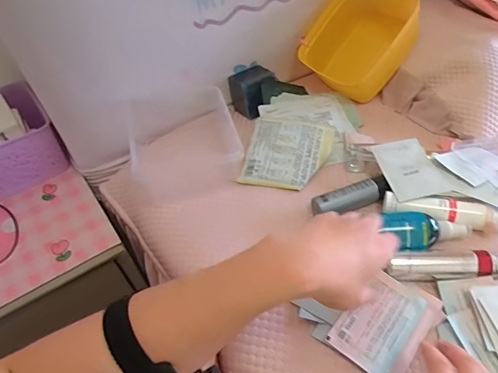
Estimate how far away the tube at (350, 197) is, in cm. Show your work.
Opposite edges: (311, 211), (389, 185)
Real size ≈ 12.5 cm
Size in the image = √((389 − 311)² + (211 − 185)²) = 82 px
Focal length ≈ 380 px
Distance from the camera = focal length × real size / size in the image = 380 × 12.5 / 82 = 57.9 cm
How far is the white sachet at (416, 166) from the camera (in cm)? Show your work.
Opposite edges: (370, 146), (451, 189)
Real size ≈ 14.6 cm
Size in the image = √((451 − 370)² + (189 − 146)²) = 92 px
Distance from the camera = focal length × real size / size in the image = 380 × 14.6 / 92 = 60.3 cm
